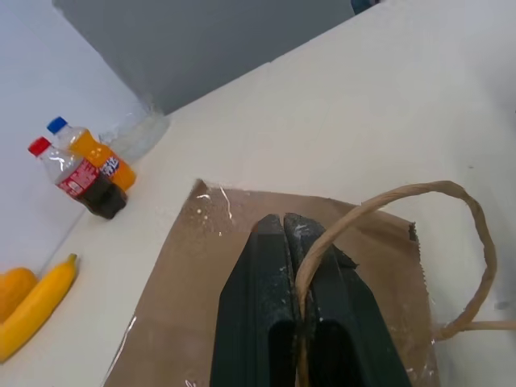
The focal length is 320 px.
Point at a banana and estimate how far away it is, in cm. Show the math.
Location: (43, 298)
Opposite edges: (25, 298), (48, 317)
Size in the image = sqrt((48 - 25)**2 + (317 - 298)**2) = 30 px
True size ~ 3.9 cm
Depth = focal length * true size / size in the image = 320 * 3.9 / 30 = 41.6 cm
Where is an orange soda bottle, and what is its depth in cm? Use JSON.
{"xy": [76, 140], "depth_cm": 50.9}
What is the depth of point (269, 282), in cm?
6.2
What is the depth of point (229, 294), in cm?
6.4
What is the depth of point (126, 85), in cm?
80.0
